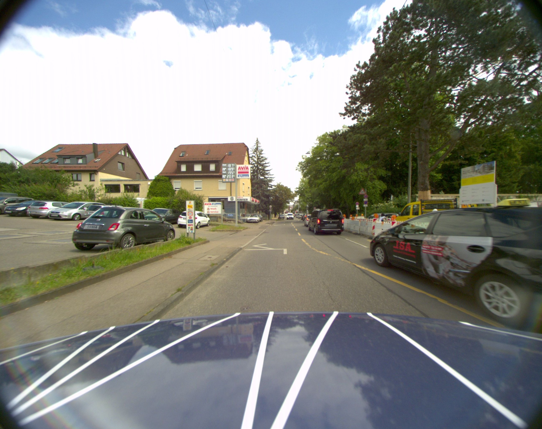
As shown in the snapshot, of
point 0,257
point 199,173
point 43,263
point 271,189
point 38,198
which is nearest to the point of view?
point 43,263

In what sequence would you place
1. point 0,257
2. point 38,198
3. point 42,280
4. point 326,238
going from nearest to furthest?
point 42,280, point 0,257, point 326,238, point 38,198

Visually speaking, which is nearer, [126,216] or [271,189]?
[126,216]

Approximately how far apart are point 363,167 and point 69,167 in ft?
145

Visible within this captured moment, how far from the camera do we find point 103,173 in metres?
30.7

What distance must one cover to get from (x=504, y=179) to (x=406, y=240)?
33747 mm

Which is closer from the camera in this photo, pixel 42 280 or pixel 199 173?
pixel 42 280

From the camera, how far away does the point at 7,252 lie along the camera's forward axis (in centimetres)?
629

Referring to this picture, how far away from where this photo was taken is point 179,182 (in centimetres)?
2936

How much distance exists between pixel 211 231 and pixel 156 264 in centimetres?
980

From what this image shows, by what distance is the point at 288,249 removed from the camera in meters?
8.70

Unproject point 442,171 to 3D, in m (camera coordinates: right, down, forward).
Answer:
(27.12, -7.10, 30.32)

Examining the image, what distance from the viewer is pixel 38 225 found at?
13454 mm

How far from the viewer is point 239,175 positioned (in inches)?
731

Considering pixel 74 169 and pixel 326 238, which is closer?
pixel 326 238

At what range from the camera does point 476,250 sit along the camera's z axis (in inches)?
112

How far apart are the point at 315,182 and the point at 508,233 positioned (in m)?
31.2

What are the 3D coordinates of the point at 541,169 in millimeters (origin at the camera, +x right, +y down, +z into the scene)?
(37110, -6406, 26184)

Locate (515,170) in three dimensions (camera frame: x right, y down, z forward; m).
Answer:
(32.39, -6.06, 25.27)

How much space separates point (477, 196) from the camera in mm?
12330

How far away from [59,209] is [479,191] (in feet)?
102

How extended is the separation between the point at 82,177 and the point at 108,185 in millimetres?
4183

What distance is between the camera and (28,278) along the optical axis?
3.56 metres
